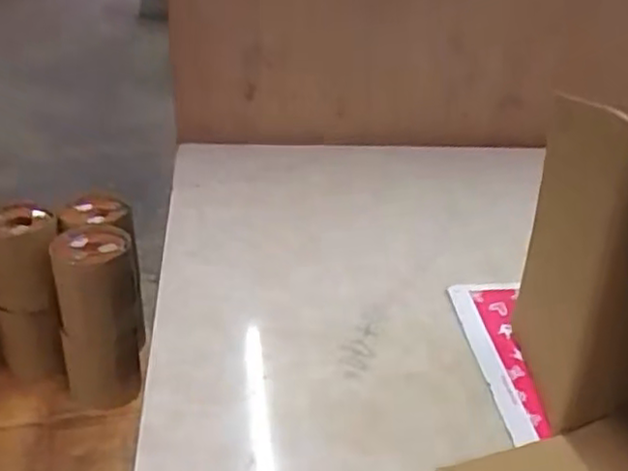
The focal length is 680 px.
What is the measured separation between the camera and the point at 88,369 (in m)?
0.855

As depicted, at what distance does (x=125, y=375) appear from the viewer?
0.865m

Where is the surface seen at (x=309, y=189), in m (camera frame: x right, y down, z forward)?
(-0.005, -0.056, 0.828)

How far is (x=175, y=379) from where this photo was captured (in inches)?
20.83

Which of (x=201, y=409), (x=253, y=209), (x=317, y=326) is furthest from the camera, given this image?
(x=253, y=209)

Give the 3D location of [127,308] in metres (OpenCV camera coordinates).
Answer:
(-0.218, 0.086, 0.817)

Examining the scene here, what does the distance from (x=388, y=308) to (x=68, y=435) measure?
44.0 centimetres

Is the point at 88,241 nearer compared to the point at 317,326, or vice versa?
the point at 317,326

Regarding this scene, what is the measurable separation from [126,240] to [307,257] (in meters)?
0.242

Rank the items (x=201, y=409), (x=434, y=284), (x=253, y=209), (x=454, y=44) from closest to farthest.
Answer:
1. (x=201, y=409)
2. (x=434, y=284)
3. (x=253, y=209)
4. (x=454, y=44)

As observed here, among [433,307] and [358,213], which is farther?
[358,213]

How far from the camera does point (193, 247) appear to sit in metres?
0.686

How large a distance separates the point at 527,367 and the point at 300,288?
0.223 meters

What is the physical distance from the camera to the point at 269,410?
0.518m

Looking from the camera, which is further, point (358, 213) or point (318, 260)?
point (358, 213)

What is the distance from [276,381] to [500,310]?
0.756 ft

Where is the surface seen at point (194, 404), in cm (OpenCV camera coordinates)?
(-8.8, 12.6, 51.2)

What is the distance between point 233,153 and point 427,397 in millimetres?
488

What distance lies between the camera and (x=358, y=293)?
0.649 m

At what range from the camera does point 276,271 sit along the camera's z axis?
67.4 cm

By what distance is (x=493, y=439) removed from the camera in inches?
19.53

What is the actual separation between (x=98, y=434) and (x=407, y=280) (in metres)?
0.425

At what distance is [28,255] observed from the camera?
31.38 inches
